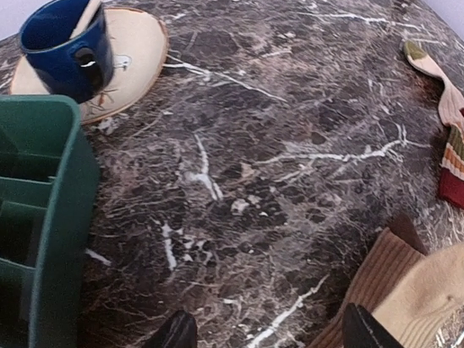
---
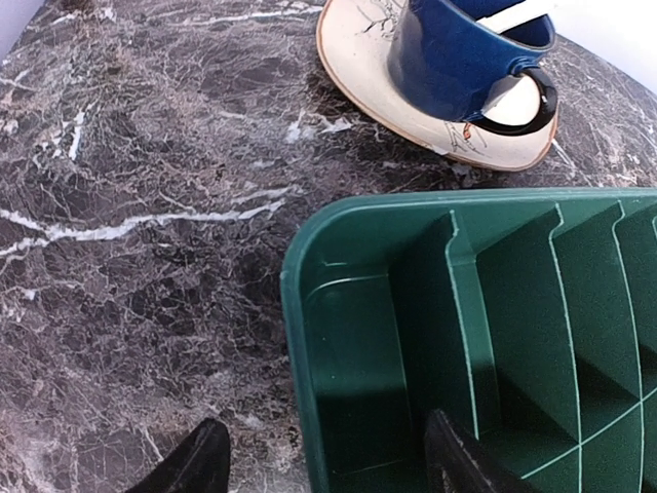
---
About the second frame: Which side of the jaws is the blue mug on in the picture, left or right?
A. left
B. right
B
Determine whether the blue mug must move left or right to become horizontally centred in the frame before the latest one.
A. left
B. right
B
